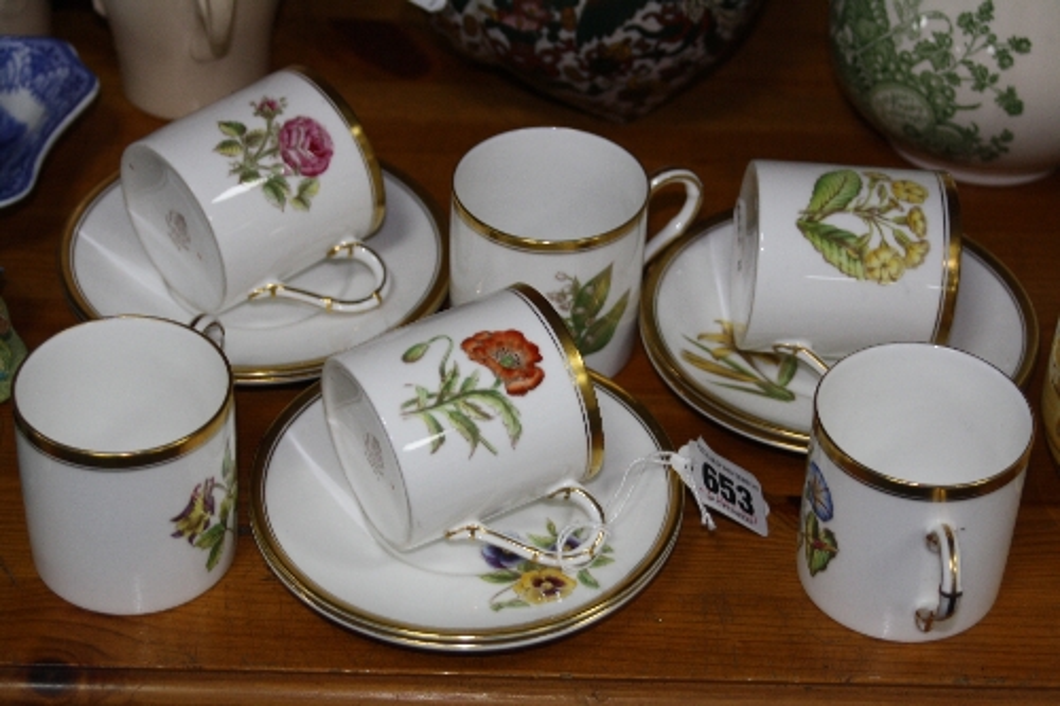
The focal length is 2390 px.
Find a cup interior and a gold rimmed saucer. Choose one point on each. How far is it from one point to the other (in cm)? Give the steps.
Cup interior: at (121, 386), depth: about 67.2 cm
Gold rimmed saucer: at (442, 569), depth: about 65.4 cm
Gap in the image plane: about 10.4 cm
Depth gap = 67.2 - 65.4 = 1.8 cm
Straight-line distance = sqrt(gap in the image plane^2 + depth gap^2) = sqrt(10.4^2 + 1.8^2) = 10.6 cm
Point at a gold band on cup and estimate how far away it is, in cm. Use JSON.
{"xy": [134, 454], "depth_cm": 60.3}
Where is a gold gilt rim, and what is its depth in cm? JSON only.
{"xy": [454, 639], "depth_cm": 62.7}
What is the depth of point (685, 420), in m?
0.716
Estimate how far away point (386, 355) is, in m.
0.642
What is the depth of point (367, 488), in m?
0.662
